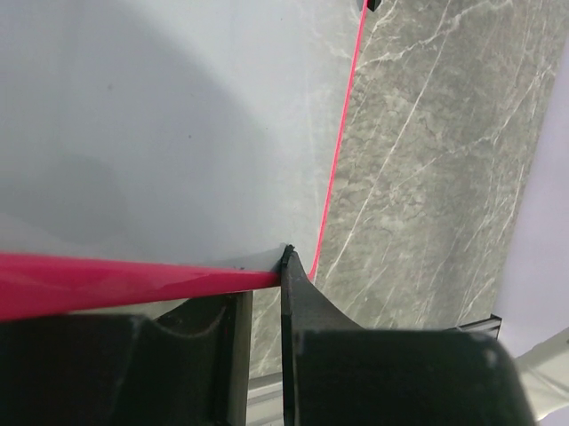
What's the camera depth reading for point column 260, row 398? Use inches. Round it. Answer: 14 inches
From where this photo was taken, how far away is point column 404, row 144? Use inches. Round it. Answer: 16 inches
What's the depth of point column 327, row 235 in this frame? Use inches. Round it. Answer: 14 inches
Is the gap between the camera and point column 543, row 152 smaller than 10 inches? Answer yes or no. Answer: No
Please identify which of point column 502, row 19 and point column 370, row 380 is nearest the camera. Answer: Point column 370, row 380
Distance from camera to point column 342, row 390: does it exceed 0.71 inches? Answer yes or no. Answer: Yes
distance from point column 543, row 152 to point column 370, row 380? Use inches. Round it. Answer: 33 inches
